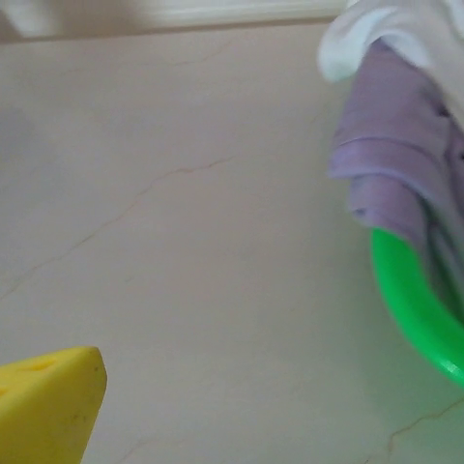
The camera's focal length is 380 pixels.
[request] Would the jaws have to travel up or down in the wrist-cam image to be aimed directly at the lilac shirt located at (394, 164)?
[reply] Up.
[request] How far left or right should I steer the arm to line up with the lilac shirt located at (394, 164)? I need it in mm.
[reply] 46 mm right.
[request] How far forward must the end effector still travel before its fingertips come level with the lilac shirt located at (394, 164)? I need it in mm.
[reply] 97 mm.
